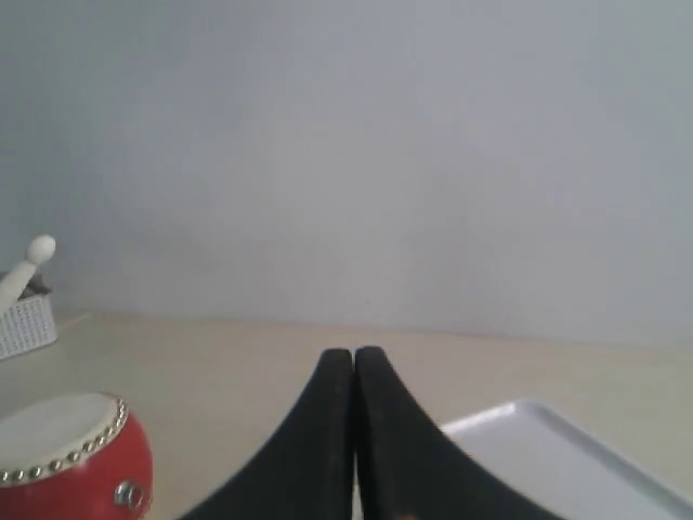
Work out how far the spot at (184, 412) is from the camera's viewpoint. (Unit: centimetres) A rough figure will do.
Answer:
62 centimetres.
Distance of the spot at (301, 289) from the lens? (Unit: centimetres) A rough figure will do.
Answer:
81 centimetres.
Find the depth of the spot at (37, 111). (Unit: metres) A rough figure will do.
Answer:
0.90 metres.
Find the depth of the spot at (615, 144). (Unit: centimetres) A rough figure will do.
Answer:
58 centimetres.
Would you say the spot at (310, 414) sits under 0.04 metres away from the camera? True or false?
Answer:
False.
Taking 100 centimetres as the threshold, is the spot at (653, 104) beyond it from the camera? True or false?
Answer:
False.
